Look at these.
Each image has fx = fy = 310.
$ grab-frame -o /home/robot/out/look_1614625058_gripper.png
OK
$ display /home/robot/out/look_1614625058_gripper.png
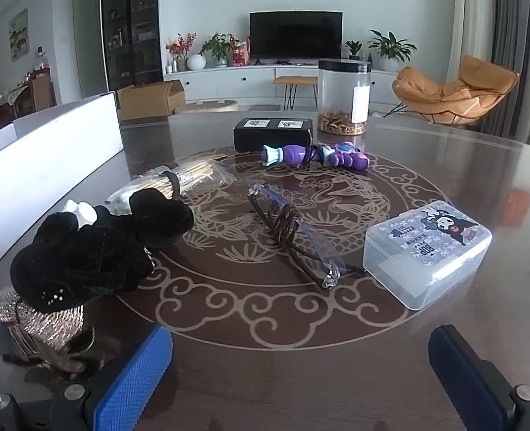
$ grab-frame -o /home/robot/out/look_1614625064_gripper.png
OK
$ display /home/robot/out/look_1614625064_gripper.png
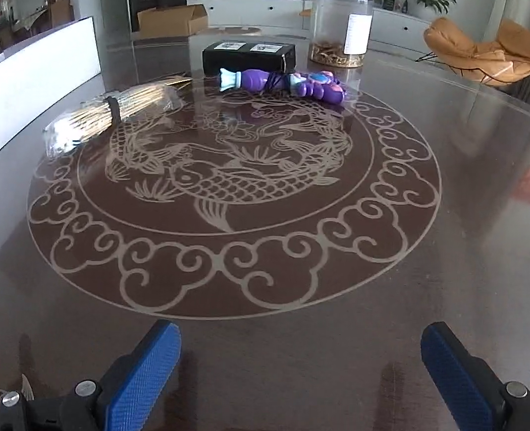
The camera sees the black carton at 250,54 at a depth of 319 millimeters.
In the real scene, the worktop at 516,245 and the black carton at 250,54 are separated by 324 millimeters, point to point.
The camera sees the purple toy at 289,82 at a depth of 284 millimeters.
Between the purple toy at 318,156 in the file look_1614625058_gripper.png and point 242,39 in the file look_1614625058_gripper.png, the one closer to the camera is the purple toy at 318,156 in the file look_1614625058_gripper.png.
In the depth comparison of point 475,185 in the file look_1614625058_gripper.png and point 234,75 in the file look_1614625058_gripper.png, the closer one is point 475,185 in the file look_1614625058_gripper.png.
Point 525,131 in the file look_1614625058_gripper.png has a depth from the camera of 1682 millimeters.
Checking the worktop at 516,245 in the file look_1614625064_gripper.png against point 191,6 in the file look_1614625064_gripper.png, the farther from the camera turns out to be point 191,6 in the file look_1614625064_gripper.png.
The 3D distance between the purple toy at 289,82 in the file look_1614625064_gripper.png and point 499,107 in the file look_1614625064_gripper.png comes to 342 millimeters.
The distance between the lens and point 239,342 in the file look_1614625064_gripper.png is 127 millimeters.
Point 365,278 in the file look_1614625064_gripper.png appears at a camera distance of 149 millimeters.
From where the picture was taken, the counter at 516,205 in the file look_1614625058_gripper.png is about 278 millimeters away.
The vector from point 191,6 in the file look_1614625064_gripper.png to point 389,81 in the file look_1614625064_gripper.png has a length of 2767 millimeters.
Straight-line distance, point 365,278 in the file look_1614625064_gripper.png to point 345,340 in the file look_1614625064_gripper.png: 36 millimeters.
